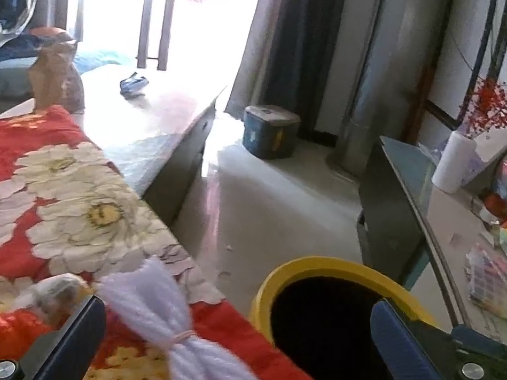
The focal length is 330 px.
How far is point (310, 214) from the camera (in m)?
1.507
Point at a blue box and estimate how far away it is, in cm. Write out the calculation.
Location: (271, 132)
Edges: (243, 131), (297, 133)
Span in pixels = √((297 − 243)² + (133 − 131)²) = 54 px
True span ≈ 31.9 cm
Depth = focal length × true span ÷ span in pixels = 330 × 31.9 ÷ 54 = 194.9 cm
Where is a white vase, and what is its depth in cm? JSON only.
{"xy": [455, 164], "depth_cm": 89.2}
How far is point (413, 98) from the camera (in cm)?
163.1
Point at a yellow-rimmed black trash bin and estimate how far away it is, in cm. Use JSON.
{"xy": [279, 281], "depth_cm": 38.2}
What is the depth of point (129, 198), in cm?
37.9
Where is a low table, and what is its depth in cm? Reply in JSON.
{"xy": [146, 121], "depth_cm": 100.5}
